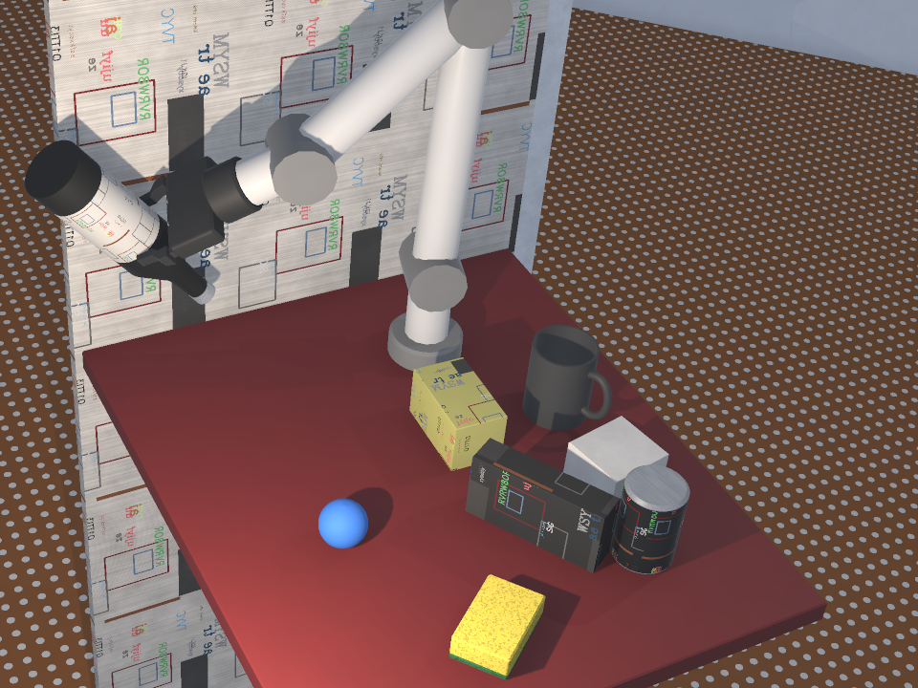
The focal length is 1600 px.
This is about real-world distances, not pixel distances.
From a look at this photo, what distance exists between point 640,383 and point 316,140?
1776 millimetres

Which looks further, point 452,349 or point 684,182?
point 684,182

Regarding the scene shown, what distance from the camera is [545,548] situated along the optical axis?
6.067 ft

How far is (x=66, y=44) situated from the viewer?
1.776m

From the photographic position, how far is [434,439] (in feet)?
6.444

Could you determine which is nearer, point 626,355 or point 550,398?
point 550,398

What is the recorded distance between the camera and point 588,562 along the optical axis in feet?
5.984

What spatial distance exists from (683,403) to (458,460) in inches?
61.67

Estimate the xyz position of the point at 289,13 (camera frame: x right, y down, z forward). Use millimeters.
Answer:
(-201, -390, 1893)

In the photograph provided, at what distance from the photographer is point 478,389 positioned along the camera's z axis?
1957mm

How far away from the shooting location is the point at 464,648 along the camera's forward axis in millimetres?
1696

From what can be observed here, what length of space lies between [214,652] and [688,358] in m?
1.417

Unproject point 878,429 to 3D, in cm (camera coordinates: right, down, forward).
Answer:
(89.5, 18.3, 341.8)

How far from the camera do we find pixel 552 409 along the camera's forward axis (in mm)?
1995

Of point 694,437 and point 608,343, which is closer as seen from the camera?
point 694,437

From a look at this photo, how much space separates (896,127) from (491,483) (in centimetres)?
294.4

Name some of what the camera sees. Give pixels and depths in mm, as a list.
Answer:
- sponge (496, 627): 1711 mm

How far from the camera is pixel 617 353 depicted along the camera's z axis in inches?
139.25
